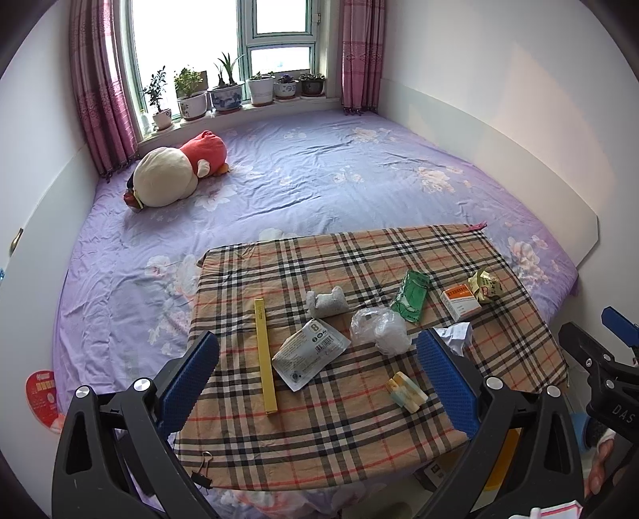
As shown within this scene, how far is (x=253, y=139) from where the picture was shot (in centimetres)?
133.9

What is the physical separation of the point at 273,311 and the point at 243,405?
0.138 m

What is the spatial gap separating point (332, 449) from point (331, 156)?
1.253 m

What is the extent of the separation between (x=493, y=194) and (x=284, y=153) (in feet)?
3.682

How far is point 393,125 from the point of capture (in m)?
1.548

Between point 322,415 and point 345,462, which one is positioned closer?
point 345,462

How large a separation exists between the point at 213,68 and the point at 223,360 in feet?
5.994

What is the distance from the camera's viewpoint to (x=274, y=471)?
185 millimetres

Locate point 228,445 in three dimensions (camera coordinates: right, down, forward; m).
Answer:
(-0.099, 0.202, 0.201)

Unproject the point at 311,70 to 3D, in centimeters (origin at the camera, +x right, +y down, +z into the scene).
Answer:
(-5.7, -153.1, 151.6)

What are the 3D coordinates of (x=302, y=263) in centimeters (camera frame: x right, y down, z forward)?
(-2.6, 0.2, 40.0)

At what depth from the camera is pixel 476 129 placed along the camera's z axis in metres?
1.026

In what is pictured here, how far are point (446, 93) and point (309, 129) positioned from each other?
92.9cm

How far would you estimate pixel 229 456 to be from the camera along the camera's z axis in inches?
7.56

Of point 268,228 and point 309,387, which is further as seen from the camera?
point 268,228

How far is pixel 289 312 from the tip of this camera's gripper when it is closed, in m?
0.207

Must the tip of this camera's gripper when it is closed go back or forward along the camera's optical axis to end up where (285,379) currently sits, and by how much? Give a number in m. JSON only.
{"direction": "forward", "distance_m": 0.127}

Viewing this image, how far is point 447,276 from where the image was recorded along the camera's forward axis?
0.370 m

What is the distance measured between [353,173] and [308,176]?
21.2 cm

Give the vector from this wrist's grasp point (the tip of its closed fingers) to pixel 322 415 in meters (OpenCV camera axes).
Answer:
(0.005, 0.133, 0.103)

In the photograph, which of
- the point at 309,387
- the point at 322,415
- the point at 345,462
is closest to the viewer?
the point at 345,462

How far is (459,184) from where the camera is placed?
105.0cm

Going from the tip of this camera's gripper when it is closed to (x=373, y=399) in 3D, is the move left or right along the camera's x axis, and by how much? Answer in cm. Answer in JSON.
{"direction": "right", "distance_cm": 6.3}

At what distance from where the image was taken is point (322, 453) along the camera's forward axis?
0.201 m

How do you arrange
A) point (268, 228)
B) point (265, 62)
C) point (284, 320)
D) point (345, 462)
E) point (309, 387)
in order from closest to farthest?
point (345, 462)
point (309, 387)
point (284, 320)
point (268, 228)
point (265, 62)

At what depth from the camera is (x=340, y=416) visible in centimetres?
23.2

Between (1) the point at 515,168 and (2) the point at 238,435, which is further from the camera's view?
(1) the point at 515,168
